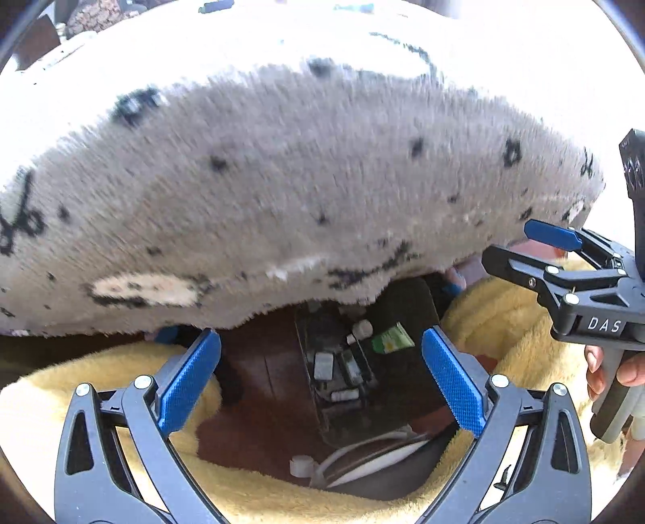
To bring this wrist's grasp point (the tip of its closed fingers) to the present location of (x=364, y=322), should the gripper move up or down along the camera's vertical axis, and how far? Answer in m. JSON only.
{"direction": "down", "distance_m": 0.091}

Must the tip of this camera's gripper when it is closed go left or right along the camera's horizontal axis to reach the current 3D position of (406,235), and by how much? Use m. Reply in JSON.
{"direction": "right", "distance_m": 0.064}

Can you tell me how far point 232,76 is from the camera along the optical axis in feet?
0.28

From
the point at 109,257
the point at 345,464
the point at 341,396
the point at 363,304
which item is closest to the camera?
the point at 109,257

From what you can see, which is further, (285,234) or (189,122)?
(285,234)

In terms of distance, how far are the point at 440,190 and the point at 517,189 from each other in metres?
0.11

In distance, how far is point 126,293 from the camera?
13.8 centimetres

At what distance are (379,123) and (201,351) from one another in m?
0.14

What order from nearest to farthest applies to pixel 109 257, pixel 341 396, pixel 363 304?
pixel 109 257 → pixel 363 304 → pixel 341 396

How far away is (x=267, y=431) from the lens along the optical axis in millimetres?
410

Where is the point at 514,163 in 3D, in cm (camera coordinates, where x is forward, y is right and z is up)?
(14.5, 15.4, 7.8)

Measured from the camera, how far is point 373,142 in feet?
0.37

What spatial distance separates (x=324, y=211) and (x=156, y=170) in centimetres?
9.1

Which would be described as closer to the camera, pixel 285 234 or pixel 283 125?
pixel 283 125

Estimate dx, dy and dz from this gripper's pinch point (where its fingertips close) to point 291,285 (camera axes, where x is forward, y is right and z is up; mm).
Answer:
(67, -25, 14)

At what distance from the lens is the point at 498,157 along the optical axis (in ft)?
0.45

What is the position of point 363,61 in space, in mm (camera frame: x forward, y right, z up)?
(100, 22, 105)

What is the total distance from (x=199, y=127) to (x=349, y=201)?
87 millimetres

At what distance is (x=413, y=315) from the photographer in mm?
362

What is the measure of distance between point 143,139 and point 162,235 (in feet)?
0.17

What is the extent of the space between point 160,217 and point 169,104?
0.06 m

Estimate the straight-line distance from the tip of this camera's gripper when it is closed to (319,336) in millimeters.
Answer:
375

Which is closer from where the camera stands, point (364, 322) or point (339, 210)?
point (339, 210)

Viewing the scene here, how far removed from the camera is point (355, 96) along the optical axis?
101 mm

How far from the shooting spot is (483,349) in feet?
1.15

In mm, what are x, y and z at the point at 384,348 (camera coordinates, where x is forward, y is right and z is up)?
(443, 116, -169)

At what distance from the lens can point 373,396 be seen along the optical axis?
0.44 m
